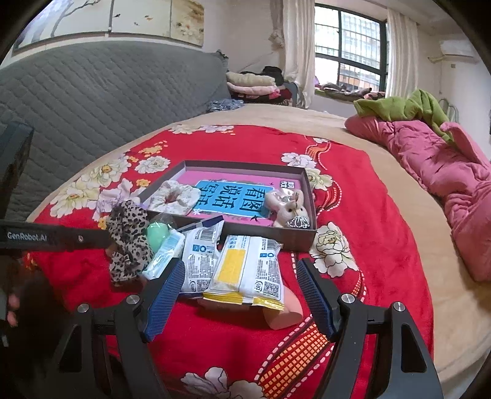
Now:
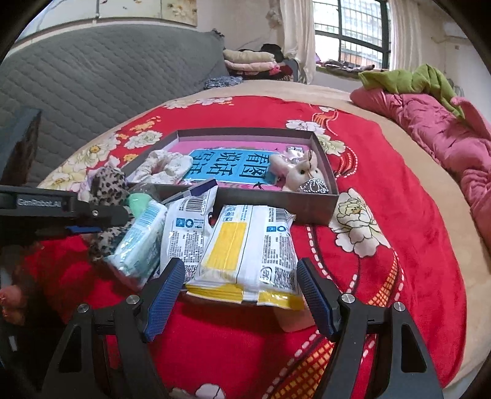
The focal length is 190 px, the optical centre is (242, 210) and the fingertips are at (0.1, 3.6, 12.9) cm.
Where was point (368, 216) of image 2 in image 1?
[342, 245]
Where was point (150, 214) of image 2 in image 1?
[173, 240]
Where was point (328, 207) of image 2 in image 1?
[309, 238]
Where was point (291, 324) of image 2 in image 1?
[276, 322]
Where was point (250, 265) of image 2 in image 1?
[248, 279]
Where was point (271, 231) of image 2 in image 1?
[263, 257]
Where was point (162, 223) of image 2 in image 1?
[182, 248]
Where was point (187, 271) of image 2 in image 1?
[202, 283]
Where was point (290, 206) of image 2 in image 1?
[279, 237]
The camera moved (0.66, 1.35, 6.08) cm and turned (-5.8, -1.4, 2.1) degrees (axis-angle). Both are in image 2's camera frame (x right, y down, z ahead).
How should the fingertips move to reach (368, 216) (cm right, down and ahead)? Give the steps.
Same point in image 1: (342, 245)
Lens distortion: too large to triangulate
Depth ≈ 17.8 cm
Right of the camera ≈ 14.1 cm
Down from the camera ≈ 0.7 cm
From the fingertips = (right, down, depth) - fingertips = (14.1, 0.7, 17.8) - (0.1, 3.6, 12.9) = (14.0, -2.9, 4.9) cm
Is that point where the fingertips would close? no
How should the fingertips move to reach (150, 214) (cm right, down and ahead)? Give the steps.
Same point in image 1: (173, 240)
Lens distortion: too large to triangulate
Depth ≈ 15.4 cm
Right of the camera ≈ -8.1 cm
Down from the camera ≈ 0.3 cm
From the fingertips = (right, down, depth) - fingertips = (-8.1, 0.3, 15.4) - (0.1, 3.6, 12.9) = (-8.2, -3.3, 2.5) cm
Is that point where the fingertips would close? no
